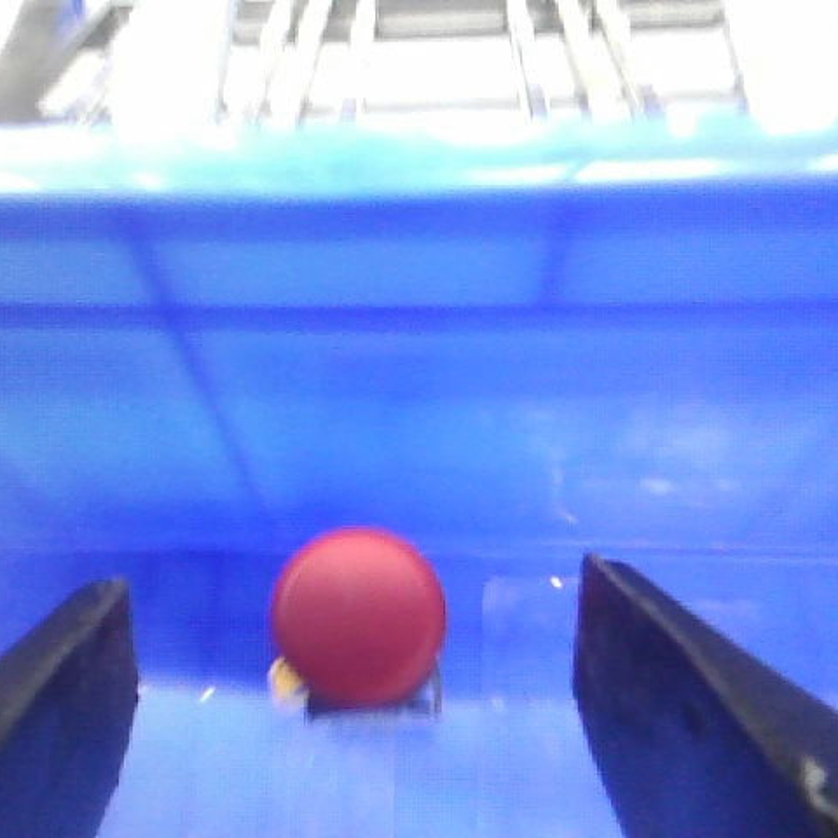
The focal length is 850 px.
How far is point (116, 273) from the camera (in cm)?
14.8
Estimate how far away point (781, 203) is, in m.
0.126
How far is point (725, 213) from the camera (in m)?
0.129
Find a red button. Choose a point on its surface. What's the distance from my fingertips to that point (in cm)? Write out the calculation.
Where the fingertips would meet: at (354, 633), depth ≈ 11.7 cm
Red button: at (360, 606), depth ≈ 18.2 cm
Ahead = object depth − fingertip depth = 18.2 − 11.7 = 6.5 cm
Right of the fingertips ≈ 0.2 cm
Down from the fingertips ≈ 1.2 cm
Distance = √(ahead² + right² + down²) = √(6.5² + 0.2² + 1.2²) = 6.6 cm
